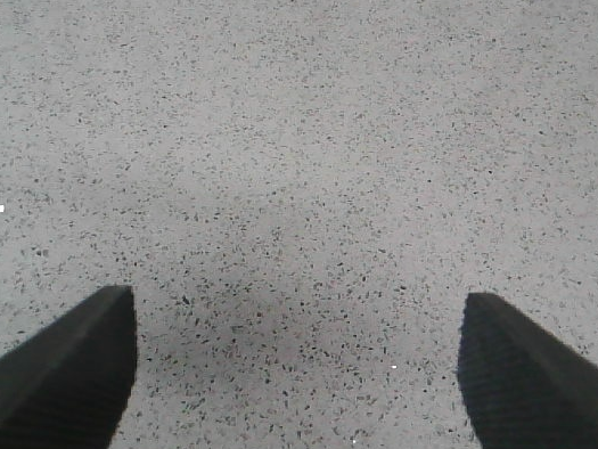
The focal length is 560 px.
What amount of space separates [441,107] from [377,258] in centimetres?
12.5

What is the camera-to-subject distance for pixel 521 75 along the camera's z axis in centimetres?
39.5

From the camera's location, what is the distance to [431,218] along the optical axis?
0.334 meters

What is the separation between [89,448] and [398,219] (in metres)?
0.255

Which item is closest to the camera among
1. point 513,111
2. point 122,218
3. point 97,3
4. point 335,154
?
point 122,218

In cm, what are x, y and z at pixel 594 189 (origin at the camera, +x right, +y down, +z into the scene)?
(18.4, -2.2, 35.1)

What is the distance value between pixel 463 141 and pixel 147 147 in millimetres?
201

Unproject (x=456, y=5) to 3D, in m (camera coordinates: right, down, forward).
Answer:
(0.121, -0.169, 0.427)

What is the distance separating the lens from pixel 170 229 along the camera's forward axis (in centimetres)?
32.0

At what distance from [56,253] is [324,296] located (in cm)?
14.7

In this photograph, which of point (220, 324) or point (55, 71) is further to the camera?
point (55, 71)

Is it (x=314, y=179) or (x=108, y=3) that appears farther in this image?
(x=108, y=3)

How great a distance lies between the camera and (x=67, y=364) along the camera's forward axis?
8.7 cm

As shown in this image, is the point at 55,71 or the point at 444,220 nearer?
the point at 444,220

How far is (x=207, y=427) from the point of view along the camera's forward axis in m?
0.272

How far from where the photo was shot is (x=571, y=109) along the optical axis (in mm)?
382

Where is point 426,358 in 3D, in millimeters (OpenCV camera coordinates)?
(65, 68, 293)

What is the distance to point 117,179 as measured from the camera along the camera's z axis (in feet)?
1.095

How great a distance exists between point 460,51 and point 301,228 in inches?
7.46

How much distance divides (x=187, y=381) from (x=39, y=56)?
0.803 feet

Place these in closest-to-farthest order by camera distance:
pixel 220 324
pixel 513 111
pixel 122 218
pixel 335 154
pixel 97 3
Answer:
pixel 220 324, pixel 122 218, pixel 335 154, pixel 513 111, pixel 97 3

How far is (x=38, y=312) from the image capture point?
0.961 ft

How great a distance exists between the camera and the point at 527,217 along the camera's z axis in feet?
1.111
